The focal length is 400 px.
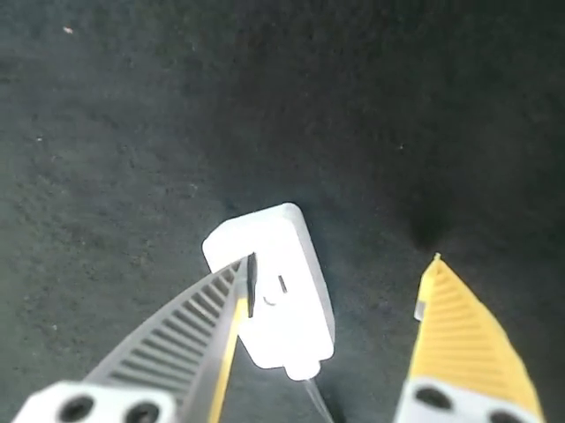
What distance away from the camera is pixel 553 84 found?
4.37 inches

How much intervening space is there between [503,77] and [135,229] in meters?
0.126

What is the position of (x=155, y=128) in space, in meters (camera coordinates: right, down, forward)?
(-0.039, -0.026, 0.133)

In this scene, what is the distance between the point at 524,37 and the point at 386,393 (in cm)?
12.4

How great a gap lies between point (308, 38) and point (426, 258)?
3.09 inches

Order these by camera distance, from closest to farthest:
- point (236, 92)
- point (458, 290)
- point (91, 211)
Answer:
point (458, 290) < point (236, 92) < point (91, 211)

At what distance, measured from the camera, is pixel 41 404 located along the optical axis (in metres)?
0.070

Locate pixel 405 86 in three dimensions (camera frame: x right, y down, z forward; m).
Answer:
(0.039, -0.035, 0.117)

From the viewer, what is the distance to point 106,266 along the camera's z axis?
0.152 meters

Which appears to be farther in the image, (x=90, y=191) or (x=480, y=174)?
(x=90, y=191)

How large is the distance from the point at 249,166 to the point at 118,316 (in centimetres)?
8.1

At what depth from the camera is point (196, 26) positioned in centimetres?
12.1

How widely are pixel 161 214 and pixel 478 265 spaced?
10.7 cm

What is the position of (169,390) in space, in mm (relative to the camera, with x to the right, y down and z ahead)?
(-20, 36, 78)

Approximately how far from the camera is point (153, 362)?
84 mm

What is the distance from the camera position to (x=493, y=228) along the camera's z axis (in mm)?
125

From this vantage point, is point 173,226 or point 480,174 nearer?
point 480,174

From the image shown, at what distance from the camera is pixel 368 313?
14.0cm

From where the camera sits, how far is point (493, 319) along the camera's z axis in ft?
0.309

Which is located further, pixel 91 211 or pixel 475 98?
pixel 91 211

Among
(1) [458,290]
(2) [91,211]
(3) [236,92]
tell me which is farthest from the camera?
(2) [91,211]

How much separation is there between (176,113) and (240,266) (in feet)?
0.178
